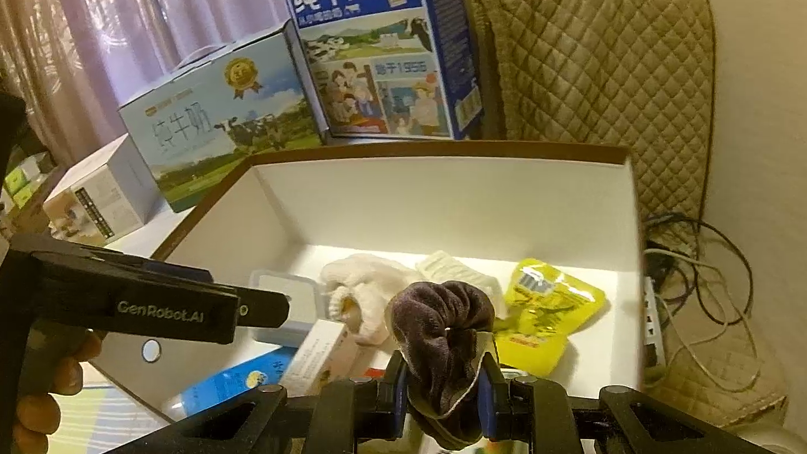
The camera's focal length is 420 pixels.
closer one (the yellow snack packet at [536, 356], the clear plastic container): yellow snack packet
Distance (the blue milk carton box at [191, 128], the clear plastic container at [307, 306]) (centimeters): 37.0
